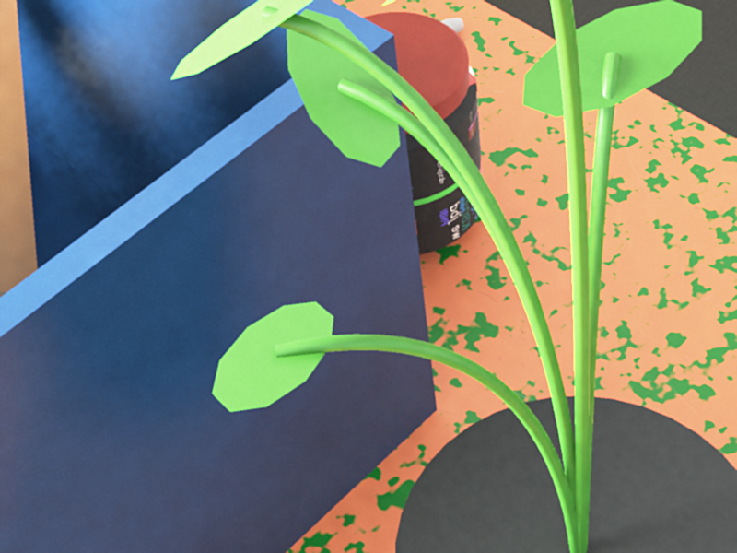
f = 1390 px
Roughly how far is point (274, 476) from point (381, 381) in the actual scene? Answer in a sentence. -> That's roughly 61 mm.
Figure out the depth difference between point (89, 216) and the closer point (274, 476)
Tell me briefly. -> 174 mm more distance.
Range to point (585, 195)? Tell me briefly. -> Maybe 315 mm.
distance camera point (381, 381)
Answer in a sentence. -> It's about 576 mm away.
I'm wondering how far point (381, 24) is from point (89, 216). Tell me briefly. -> Around 189 mm, point to point.
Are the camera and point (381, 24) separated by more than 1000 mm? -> no
